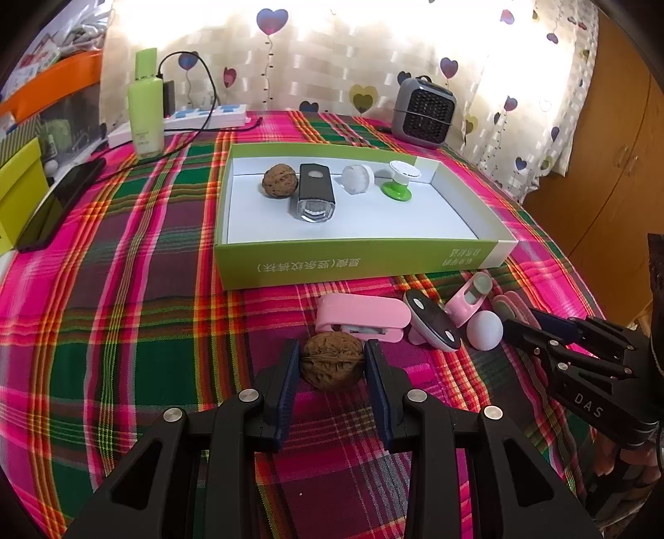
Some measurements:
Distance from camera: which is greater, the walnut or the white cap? the white cap
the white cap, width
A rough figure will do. 0.03 m
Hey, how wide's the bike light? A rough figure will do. 0.03 m
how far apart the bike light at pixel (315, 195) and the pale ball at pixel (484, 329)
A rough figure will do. 0.15 m
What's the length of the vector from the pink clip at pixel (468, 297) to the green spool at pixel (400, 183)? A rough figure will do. 0.14 m
